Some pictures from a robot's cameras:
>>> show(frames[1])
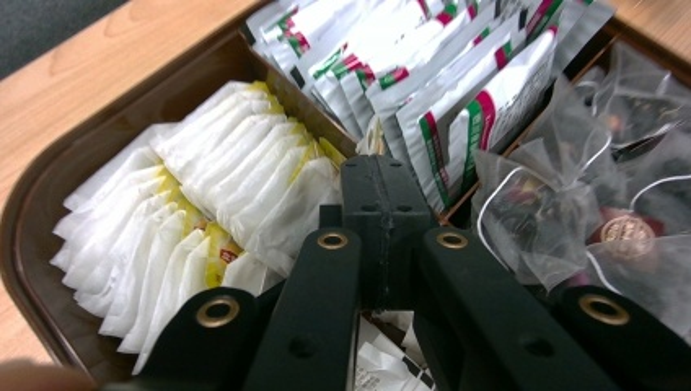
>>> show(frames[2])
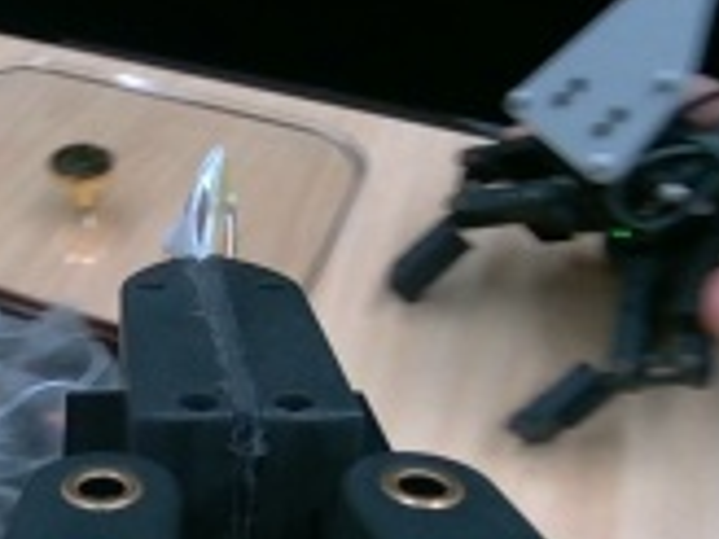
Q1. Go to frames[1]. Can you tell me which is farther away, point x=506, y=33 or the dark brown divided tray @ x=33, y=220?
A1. point x=506, y=33

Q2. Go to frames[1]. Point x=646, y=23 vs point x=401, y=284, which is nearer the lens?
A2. point x=401, y=284

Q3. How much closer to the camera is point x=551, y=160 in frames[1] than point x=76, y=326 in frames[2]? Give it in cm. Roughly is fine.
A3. 18cm

